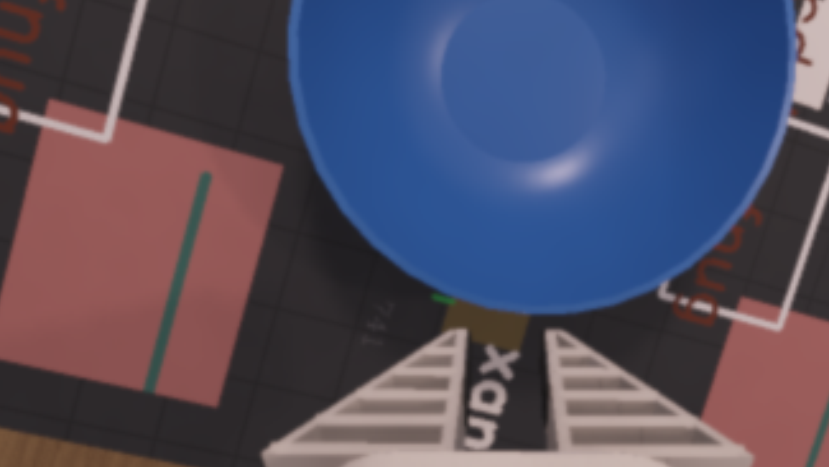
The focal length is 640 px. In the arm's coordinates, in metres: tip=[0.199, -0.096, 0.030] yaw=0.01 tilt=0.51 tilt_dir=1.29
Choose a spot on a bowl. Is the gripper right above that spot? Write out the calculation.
Bowl: pixel (542, 47)
Where the gripper would land: (478, 292)
Error right in the image ≈ 0.035 m
Error up in the image ≈ 0.094 m
Image right, in the arm's axes = (cos(yaw), sin(yaw)) = (cos(0.01), sin(0.01)) = (1.000, 0.010)
Image up, in the arm's axes = (-sin(yaw), cos(yaw)) = (-0.010, 1.000)
Move = error right × image right + error up × image up = 0.035 × (1.000, 0.010) + 0.094 × (-0.010, 1.000) = (0.034, 0.094) m
Target = tip + move = (0.199, -0.096) + (0.034, 0.094) = (0.233, -0.002) m
Distance to move = √(0.034² + 0.094²) = 0.100 m
Lined up (within 0.02 m)? 0.100 ≥ 0.02, so no
